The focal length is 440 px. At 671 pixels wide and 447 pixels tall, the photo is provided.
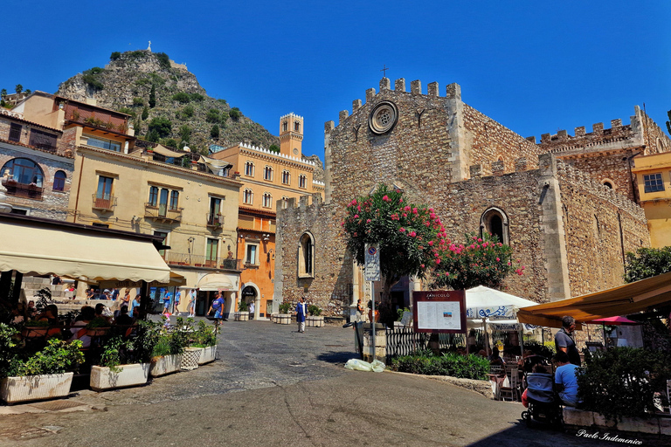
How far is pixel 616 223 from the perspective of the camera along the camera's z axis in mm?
22328

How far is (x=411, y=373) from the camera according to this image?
1061cm

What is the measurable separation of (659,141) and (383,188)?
2791cm

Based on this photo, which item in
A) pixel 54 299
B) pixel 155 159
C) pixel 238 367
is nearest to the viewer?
pixel 238 367

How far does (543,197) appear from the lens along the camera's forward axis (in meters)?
17.4

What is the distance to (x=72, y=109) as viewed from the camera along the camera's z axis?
36062mm

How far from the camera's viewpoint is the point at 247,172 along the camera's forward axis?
2021 inches

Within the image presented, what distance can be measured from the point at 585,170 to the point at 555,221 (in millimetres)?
14907

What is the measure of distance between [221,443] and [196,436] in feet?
1.38

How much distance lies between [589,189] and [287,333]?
588 inches

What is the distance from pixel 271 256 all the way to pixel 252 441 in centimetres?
3902

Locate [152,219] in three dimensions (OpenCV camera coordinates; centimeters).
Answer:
(-1386, -30, 3356)

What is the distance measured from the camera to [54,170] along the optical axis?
30.4m

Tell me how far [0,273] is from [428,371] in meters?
9.30

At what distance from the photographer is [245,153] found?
51.5m

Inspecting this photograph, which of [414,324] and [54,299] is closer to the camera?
[414,324]

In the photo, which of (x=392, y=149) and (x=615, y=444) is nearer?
(x=615, y=444)

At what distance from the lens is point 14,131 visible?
3102 centimetres

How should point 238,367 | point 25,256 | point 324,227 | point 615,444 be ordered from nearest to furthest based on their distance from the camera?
point 615,444 < point 25,256 < point 238,367 < point 324,227

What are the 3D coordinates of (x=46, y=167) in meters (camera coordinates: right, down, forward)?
(-19.59, -3.82, 30.06)

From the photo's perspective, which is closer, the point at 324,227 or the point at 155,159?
the point at 324,227

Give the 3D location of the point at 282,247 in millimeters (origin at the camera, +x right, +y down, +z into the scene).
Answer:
(-3331, 1514, 27922)

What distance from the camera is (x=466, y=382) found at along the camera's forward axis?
964 centimetres
